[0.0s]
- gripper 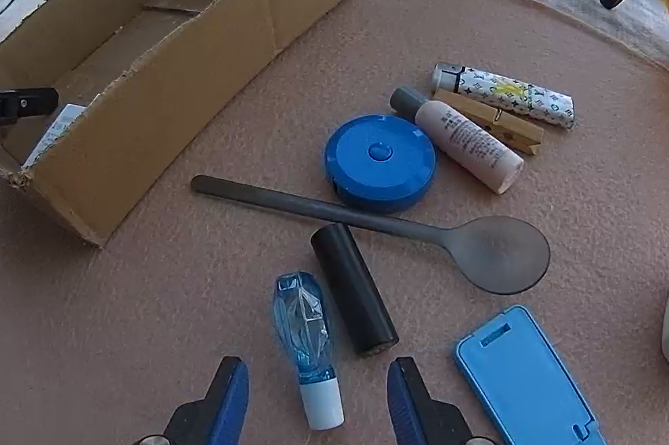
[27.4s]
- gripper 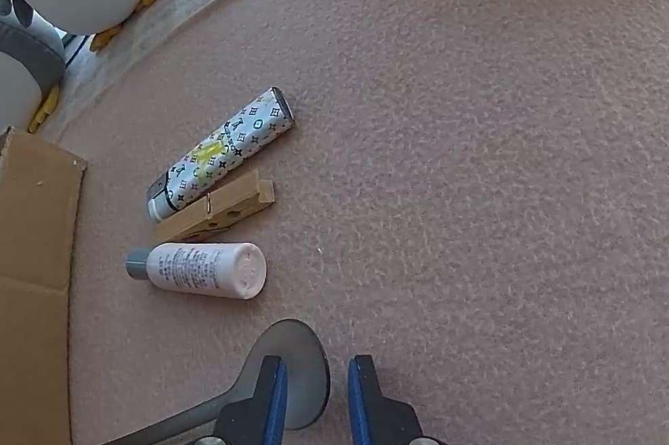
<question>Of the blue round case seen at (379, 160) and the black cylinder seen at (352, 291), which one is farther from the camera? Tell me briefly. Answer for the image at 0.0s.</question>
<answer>The blue round case, by depth.</answer>
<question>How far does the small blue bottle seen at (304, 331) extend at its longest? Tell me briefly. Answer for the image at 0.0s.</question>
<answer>I'd put the small blue bottle seen at (304, 331) at 0.055 metres.</answer>
